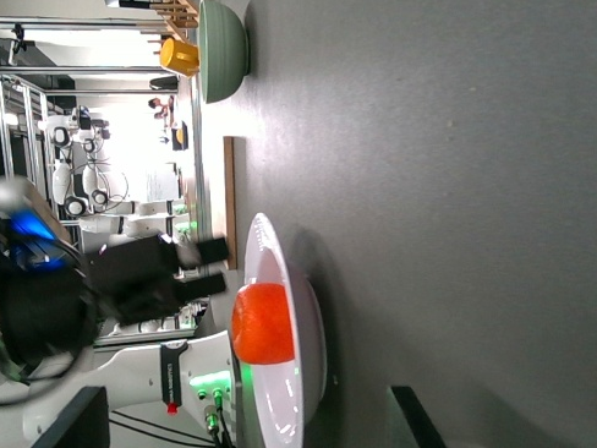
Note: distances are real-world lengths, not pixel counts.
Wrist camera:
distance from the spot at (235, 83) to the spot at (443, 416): 51.5 cm
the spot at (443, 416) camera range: 20.3 cm
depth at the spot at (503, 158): 16.1 cm
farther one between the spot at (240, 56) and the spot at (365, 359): the spot at (240, 56)
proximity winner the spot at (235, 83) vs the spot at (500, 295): the spot at (500, 295)
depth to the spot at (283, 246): 47.7 cm
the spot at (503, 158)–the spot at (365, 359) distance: 16.2 cm
